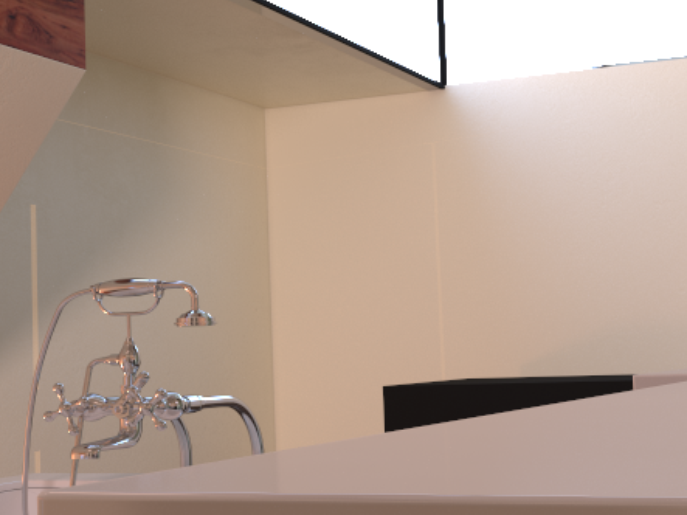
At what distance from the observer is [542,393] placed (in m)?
4.05

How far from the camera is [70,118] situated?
451 centimetres

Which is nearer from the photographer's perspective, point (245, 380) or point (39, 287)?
point (39, 287)

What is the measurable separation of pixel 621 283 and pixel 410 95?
1145 mm

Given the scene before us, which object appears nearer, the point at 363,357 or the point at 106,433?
the point at 106,433

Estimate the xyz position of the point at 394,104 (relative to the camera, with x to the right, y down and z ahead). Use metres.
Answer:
(0.21, -0.62, 5.53)

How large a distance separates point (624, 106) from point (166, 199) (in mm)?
1739

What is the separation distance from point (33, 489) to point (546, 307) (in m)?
2.95

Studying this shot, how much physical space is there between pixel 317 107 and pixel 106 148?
4.06 feet

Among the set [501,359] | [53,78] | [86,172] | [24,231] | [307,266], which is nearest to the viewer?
[53,78]

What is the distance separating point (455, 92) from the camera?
17.8 ft

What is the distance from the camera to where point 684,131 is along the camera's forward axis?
5039 mm

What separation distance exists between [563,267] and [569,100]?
0.64 meters

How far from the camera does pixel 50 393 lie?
4310 mm

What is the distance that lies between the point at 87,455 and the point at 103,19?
2.26 metres

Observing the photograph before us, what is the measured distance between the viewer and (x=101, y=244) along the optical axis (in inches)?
182

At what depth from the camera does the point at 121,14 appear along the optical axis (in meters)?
4.15

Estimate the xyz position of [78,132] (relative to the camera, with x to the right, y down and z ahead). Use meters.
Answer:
(-0.87, -0.41, 4.54)

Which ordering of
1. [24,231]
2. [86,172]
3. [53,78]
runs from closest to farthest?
1. [53,78]
2. [24,231]
3. [86,172]

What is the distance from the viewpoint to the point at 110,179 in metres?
4.69

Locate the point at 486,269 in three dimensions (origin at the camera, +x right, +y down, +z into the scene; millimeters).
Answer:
(554, 45, 5319)

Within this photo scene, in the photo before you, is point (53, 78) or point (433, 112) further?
point (433, 112)

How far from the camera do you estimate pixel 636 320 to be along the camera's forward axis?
5.07m
